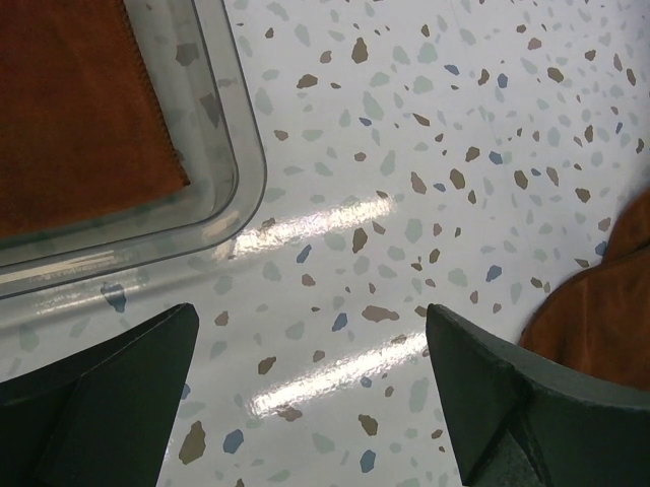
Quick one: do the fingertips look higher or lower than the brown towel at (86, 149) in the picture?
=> lower
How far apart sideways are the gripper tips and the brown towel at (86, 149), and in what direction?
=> 5.4 inches left
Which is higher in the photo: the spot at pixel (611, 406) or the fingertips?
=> the fingertips
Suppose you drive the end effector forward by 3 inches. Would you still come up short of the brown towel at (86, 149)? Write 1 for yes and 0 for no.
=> 1
